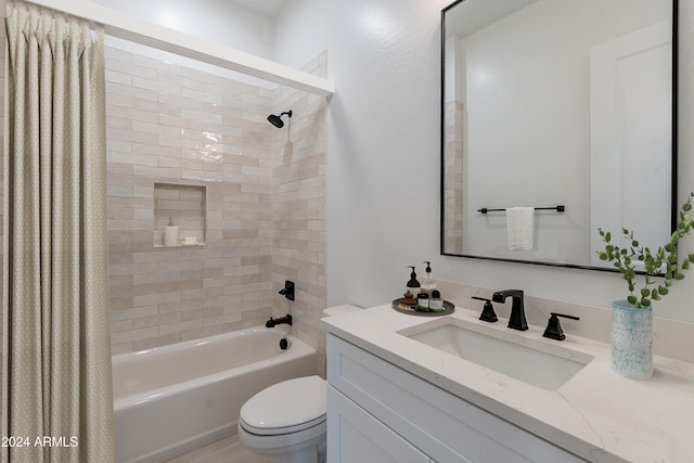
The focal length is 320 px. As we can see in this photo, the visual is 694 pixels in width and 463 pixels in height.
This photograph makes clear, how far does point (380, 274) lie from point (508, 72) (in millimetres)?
1048

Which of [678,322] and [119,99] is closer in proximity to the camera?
[678,322]

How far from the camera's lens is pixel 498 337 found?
103 cm

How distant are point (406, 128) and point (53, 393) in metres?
1.86

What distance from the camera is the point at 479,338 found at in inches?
43.0

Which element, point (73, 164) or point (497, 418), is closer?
point (497, 418)

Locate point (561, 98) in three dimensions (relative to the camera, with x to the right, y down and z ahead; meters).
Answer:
(0.69, -0.43, 1.03)

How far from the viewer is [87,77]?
4.48 feet

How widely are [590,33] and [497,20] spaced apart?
13.8 inches

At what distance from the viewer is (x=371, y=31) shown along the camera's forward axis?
5.64 feet

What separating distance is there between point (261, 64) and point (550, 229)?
157cm

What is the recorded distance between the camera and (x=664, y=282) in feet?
2.72

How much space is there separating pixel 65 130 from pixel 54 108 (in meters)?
0.09

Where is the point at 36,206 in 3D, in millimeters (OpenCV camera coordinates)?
(-1223, -98, 1256)

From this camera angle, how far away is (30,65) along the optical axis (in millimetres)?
1267

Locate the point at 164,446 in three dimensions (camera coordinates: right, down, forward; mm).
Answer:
(-989, 1162, 1727)

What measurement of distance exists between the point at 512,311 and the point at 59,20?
2.07 meters

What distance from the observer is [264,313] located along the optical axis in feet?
8.88

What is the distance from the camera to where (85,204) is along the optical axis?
1342 mm

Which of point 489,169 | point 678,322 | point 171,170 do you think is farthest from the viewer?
point 171,170

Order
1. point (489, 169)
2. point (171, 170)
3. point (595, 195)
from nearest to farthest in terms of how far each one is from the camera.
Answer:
1. point (595, 195)
2. point (489, 169)
3. point (171, 170)

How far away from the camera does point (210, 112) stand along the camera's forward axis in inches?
96.4

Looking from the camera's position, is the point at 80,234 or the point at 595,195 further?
the point at 80,234
